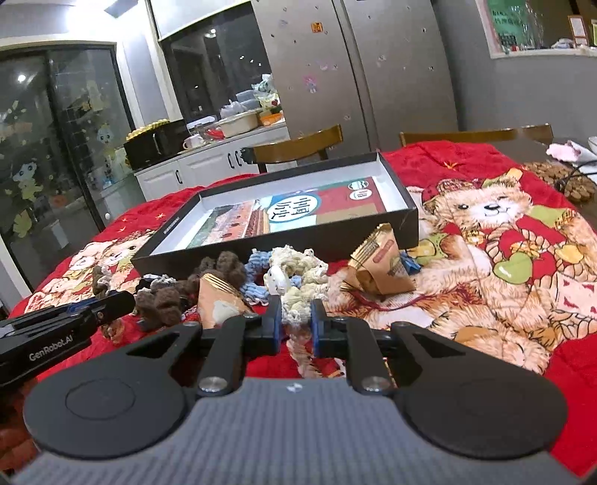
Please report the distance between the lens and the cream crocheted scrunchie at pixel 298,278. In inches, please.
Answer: It's roughly 6.6 inches from the lens.
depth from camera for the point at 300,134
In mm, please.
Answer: 1383 millimeters.
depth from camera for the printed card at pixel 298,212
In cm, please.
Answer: Maybe 36.9 centimeters.
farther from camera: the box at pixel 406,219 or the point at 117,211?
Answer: I think the point at 117,211.
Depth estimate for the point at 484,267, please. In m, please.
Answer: It's about 0.191 meters away.
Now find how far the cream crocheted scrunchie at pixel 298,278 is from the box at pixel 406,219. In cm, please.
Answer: About 12.0 centimeters apart.
